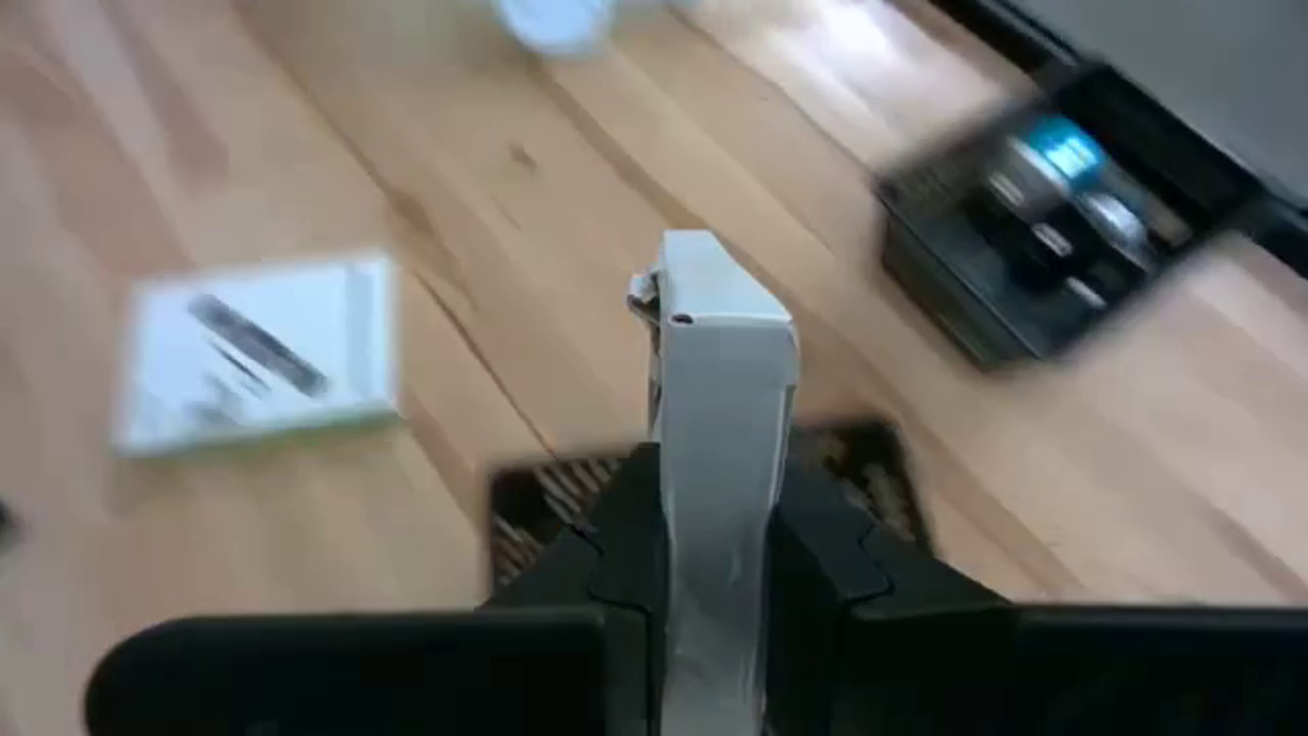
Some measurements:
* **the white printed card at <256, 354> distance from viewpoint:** 0.30m
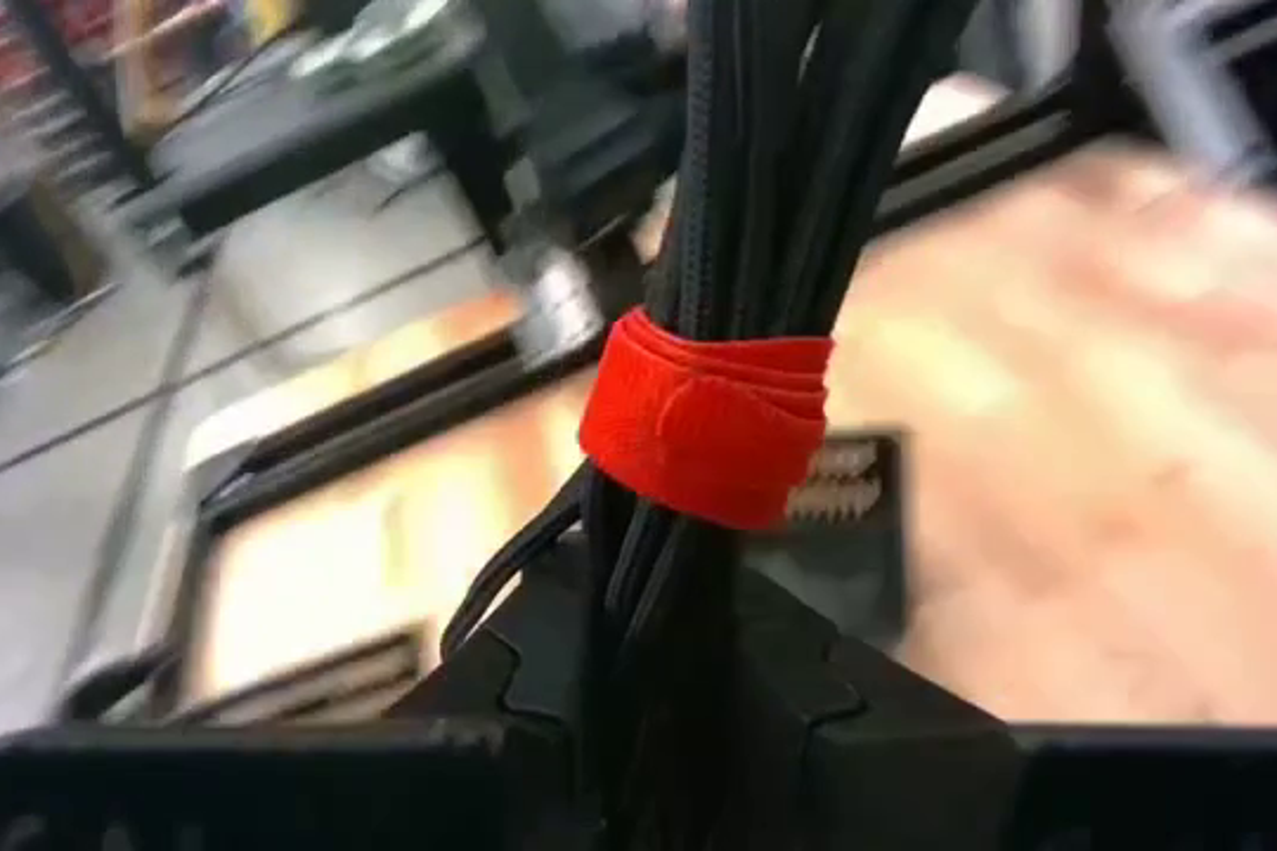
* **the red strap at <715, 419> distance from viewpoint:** 0.08m
